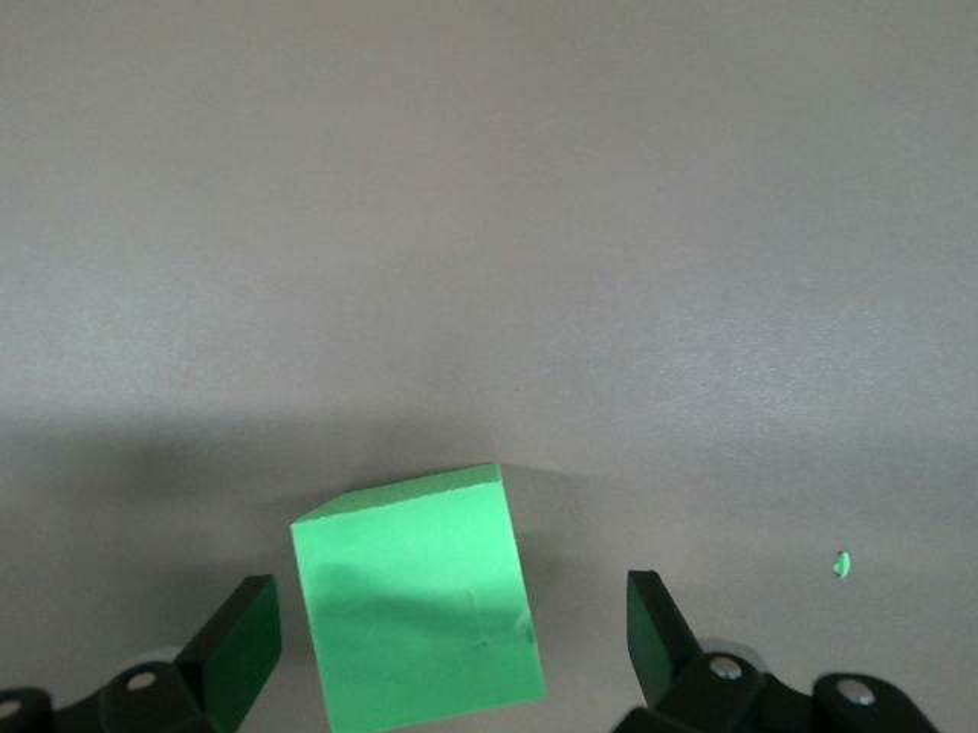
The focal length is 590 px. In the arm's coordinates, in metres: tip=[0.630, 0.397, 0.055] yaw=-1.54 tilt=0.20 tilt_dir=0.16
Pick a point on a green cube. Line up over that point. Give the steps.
Green cube: pixel (408, 565)
Going straight down, the gripper lands at: (453, 584)
Gap right in the picture ≈ -0.010 m
Gap up in the picture ≈ 0.008 m
Picture right, in the arm's axes = (cos(yaw), sin(yaw)) = (cos(-1.54), sin(-1.54)) = (0.031, -1.000)
Picture up, in the arm's axes = (-sin(yaw), cos(yaw)) = (1.000, 0.031)
Move = gap right × picture right + gap up × picture up = -0.010 × (0.031, -1.000) + 0.008 × (1.000, 0.031) = (0.008, 0.010) m
Goal = tip + move = (0.630, 0.397) + (0.008, 0.010) = (0.638, 0.407) m
Distance to move = √(0.008² + 0.010²) = 0.013 m
Lined up already (within 0.02 m)? 0.013 < 0.02, so yes
